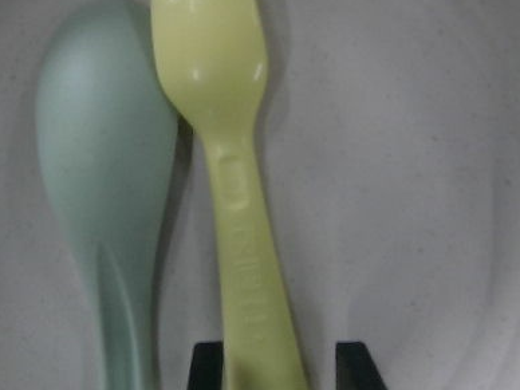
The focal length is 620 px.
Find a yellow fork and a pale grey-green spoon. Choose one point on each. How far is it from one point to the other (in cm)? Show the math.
Yellow fork: pixel (220, 90), depth ≈ 14.5 cm
Pale grey-green spoon: pixel (107, 142), depth ≈ 14.2 cm
Offset in the image plane ≈ 2.8 cm
Depth offset = 14.5 - 14.2 = 0.3 cm
Distance = √(offset in the image plane² + depth offset²) = √(2.8² + 0.3²) = 2.8 cm
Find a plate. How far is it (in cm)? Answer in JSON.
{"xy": [459, 130], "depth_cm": 15.1}
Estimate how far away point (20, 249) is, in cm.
16.3
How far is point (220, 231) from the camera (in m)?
0.154
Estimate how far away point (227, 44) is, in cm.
14.3
